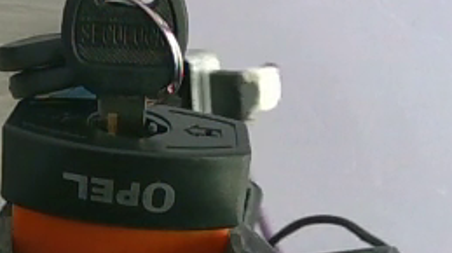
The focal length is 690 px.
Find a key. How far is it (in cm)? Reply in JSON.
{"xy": [123, 37], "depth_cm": 12.0}
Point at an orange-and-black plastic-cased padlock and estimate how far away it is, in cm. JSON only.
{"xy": [123, 220], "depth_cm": 12.3}
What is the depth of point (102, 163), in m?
0.121
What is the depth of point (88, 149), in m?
0.120
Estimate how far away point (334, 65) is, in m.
0.768
